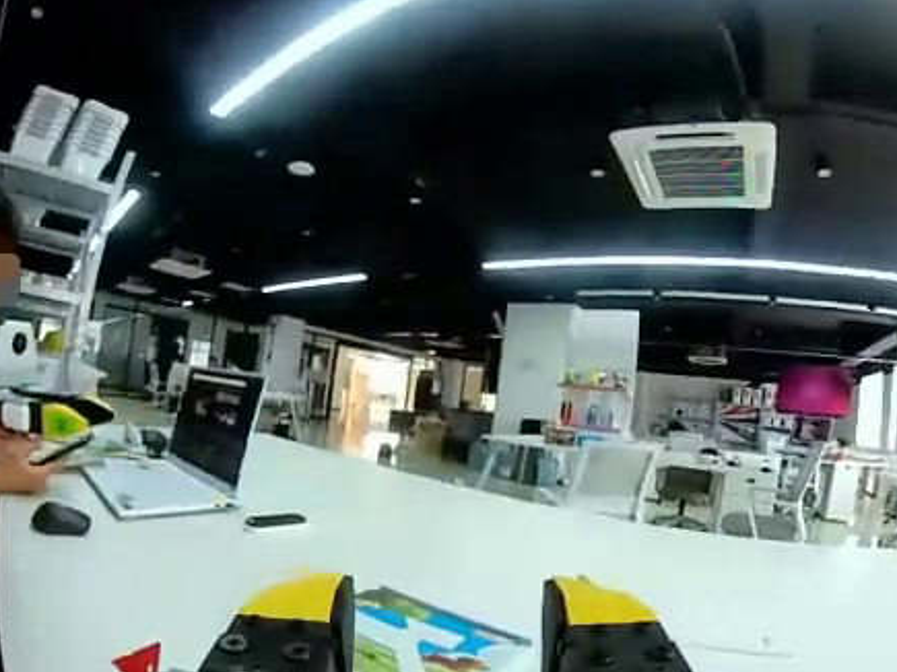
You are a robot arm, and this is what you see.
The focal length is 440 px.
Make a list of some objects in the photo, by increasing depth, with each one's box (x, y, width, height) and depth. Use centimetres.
- silver laptop: [85, 369, 179, 150], 81.8 cm
- white office chair: [720, 441, 105, 101], 187.1 cm
- white office chair: [536, 443, 122, 79], 207.4 cm

